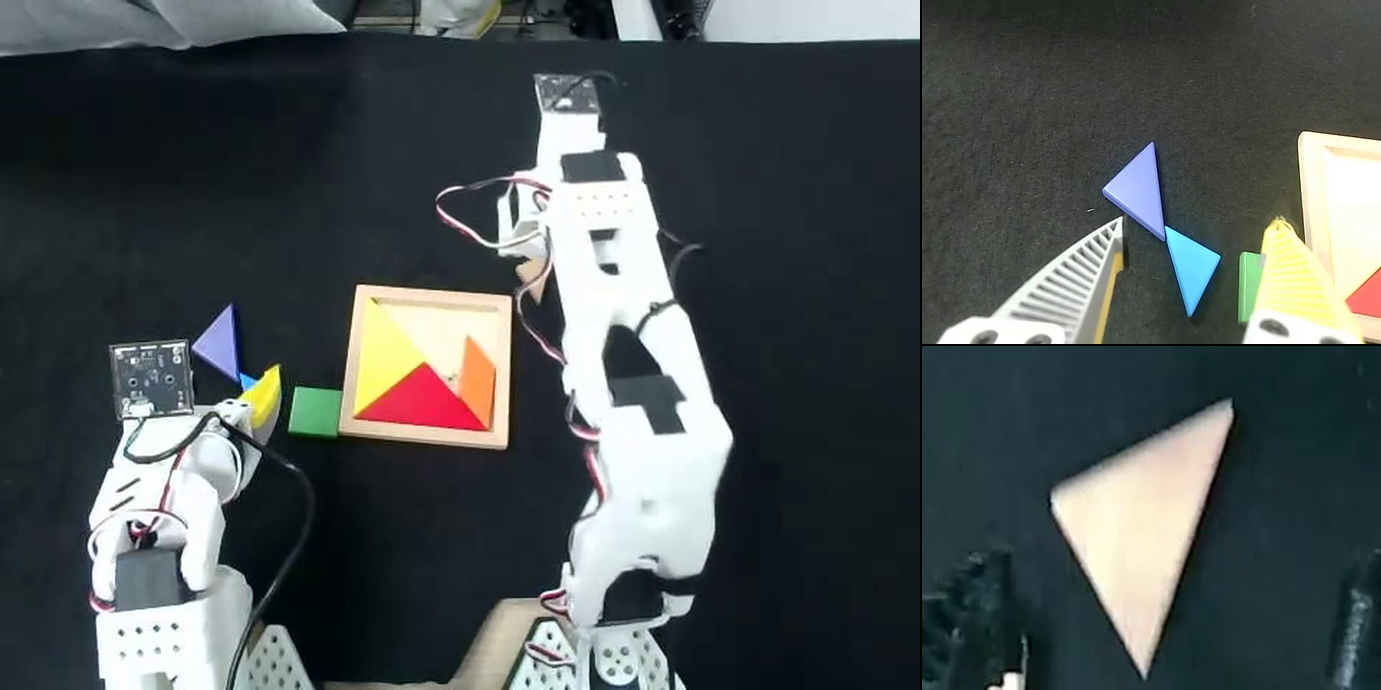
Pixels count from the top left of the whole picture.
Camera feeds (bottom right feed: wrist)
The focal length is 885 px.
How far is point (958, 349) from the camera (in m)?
0.16
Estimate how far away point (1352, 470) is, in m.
0.16
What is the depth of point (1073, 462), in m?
0.16
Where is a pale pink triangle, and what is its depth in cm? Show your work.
Pixel: (1141, 521)
Edges: (1050, 493), (1191, 541)
Size in pixels = √((1191 - 1050)² + (541 - 493)²) = 149 px
Physical size ≈ 2.7 cm
Distance = focal length × physical size / size in pixels = 885 × 2.7 / 149 = 16.0 cm
